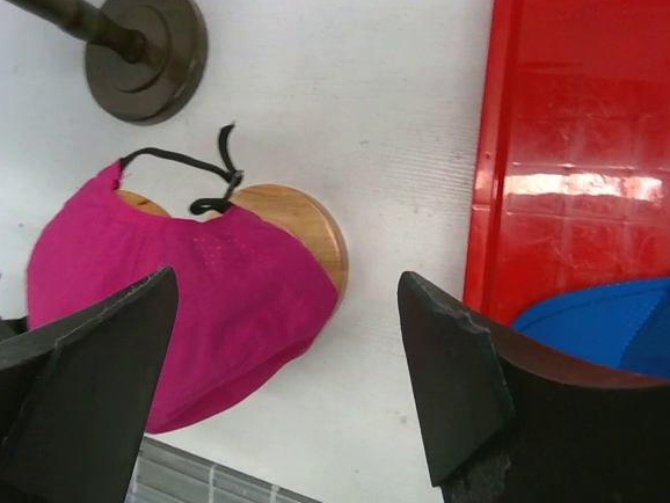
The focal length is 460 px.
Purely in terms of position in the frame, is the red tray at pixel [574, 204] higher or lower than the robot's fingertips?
higher

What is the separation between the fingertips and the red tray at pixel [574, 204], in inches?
11.7 inches

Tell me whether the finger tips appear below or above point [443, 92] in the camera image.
below

